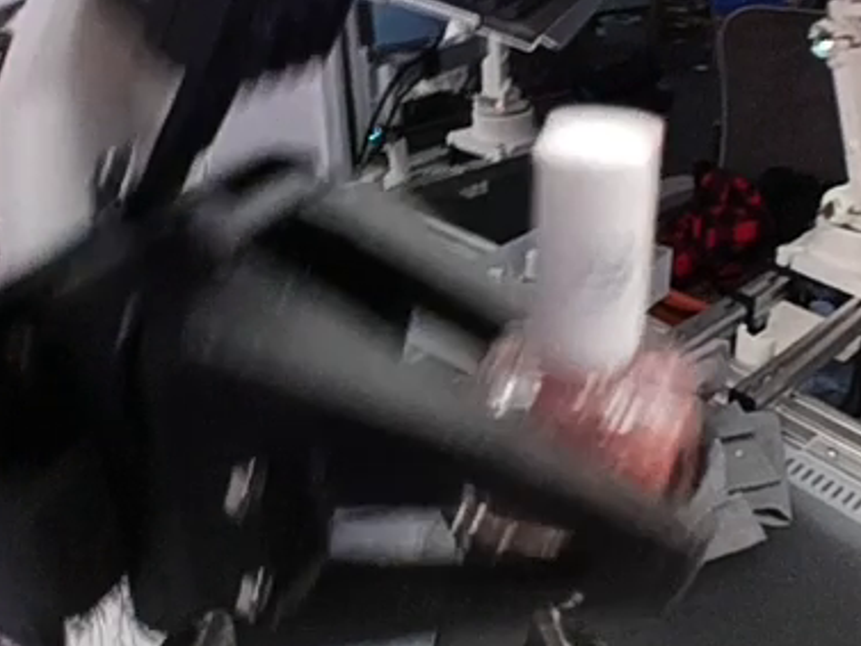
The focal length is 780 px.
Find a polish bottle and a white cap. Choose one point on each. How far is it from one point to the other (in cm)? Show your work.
Polish bottle: pixel (610, 391), depth ≈ 10.3 cm
White cap: pixel (622, 190), depth ≈ 9.6 cm
Offset across the image ≈ 2.7 cm
Depth offset = 10.3 - 9.6 = 0.7 cm
Total distance = sqrt(offset across the image^2 + depth offset^2) = sqrt(2.7^2 + 0.7^2) = 2.8 cm
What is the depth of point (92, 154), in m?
0.113
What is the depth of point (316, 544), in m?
0.112
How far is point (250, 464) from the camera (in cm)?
9.9
